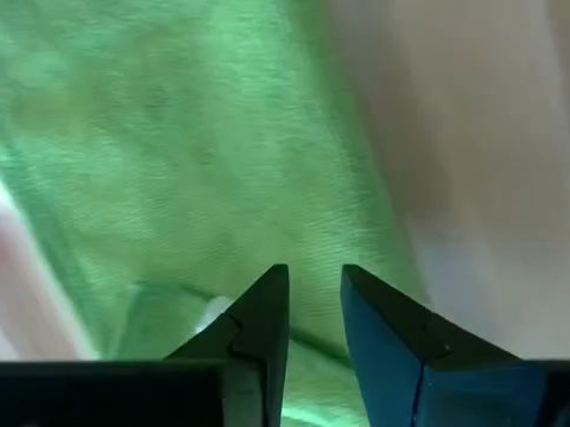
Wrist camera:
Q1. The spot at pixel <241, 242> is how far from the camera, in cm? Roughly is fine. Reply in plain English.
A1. The camera is 15 cm from the spot at pixel <241, 242>.

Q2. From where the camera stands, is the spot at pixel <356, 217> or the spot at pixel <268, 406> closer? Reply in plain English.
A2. That's the spot at pixel <268, 406>.

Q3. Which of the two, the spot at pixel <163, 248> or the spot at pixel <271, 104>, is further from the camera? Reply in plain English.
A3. It's the spot at pixel <163, 248>.

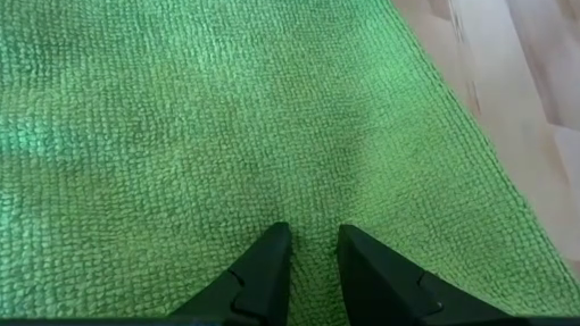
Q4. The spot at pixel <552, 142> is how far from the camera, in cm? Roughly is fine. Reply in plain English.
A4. The camera is 15 cm from the spot at pixel <552, 142>.

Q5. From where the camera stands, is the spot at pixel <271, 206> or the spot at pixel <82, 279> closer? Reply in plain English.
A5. That's the spot at pixel <82, 279>.

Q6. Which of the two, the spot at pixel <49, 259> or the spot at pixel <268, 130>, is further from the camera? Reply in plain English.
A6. It's the spot at pixel <268, 130>.

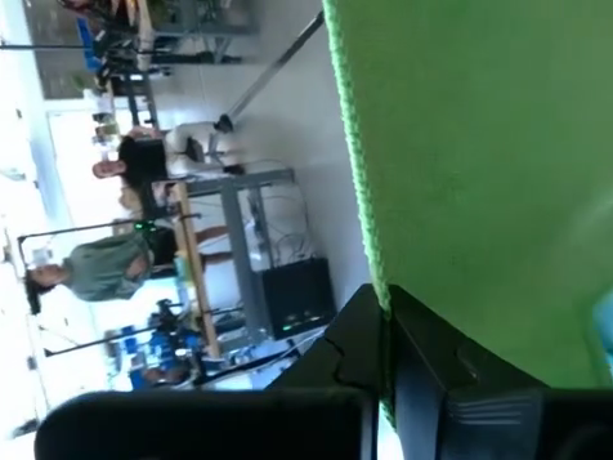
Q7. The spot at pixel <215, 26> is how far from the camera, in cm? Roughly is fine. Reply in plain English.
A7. The camera is 391 cm from the spot at pixel <215, 26>.

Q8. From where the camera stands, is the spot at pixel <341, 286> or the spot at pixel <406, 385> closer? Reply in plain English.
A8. That's the spot at pixel <406, 385>.

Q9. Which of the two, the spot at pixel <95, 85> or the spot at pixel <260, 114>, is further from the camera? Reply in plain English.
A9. It's the spot at pixel <95, 85>.

